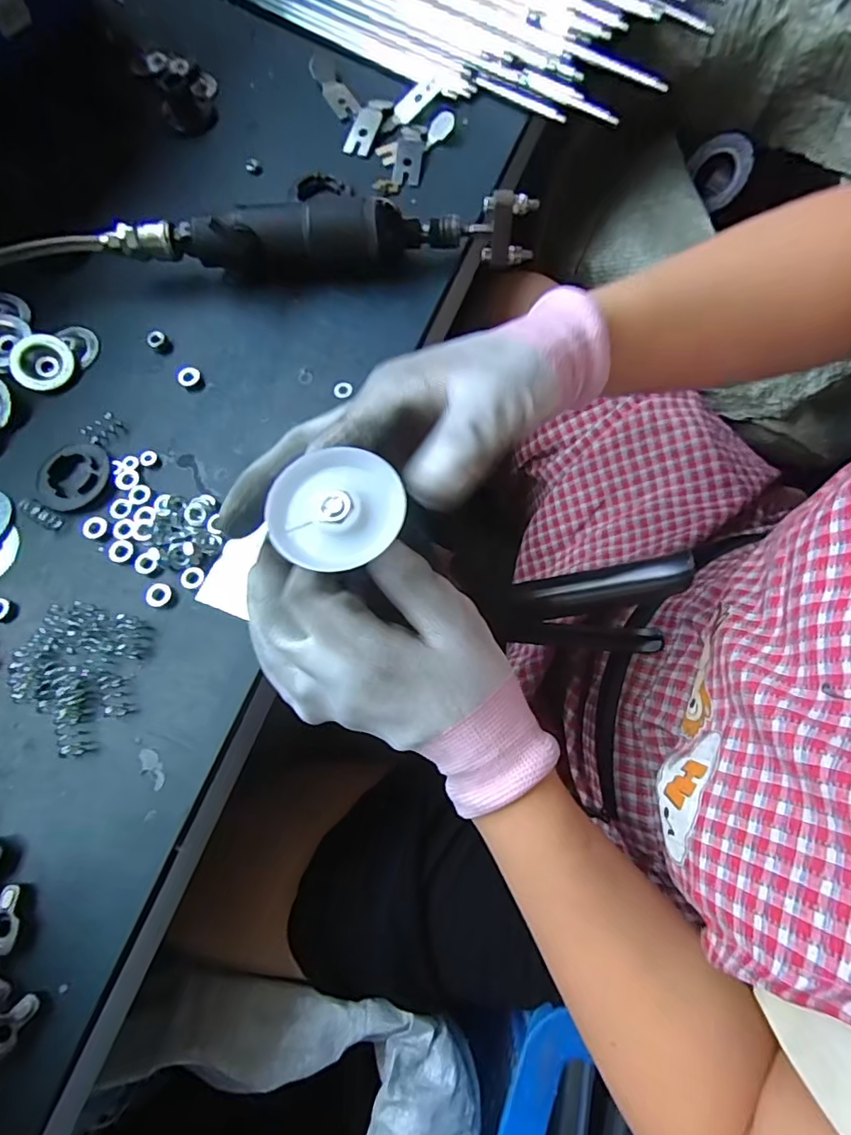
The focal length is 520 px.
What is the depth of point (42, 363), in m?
0.350
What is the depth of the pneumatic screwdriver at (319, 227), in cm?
35.8
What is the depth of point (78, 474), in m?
0.325
